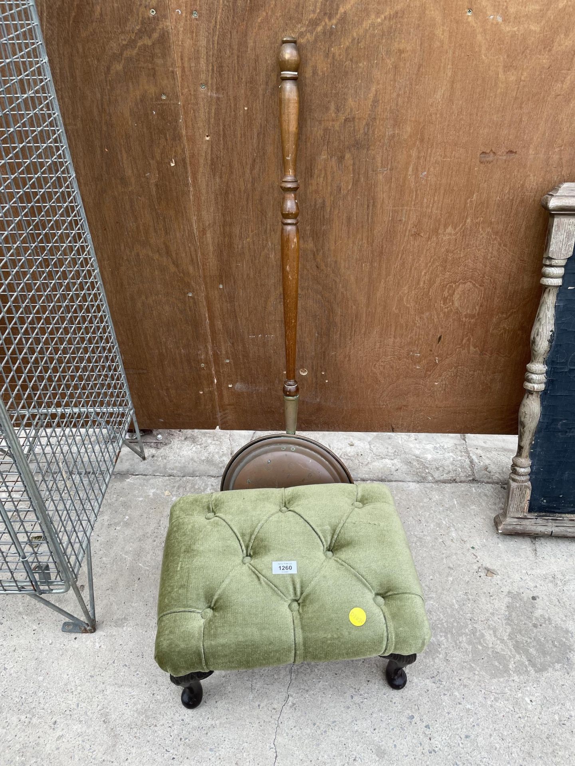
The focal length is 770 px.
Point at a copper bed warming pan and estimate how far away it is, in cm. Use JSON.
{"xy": [285, 448], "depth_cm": 146.8}
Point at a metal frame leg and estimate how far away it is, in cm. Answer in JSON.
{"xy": [87, 612], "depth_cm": 138.2}
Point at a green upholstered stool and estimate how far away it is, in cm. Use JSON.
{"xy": [287, 583], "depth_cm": 120.5}
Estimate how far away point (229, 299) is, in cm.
161.8
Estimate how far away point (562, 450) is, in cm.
153.1
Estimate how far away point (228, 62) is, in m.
1.37
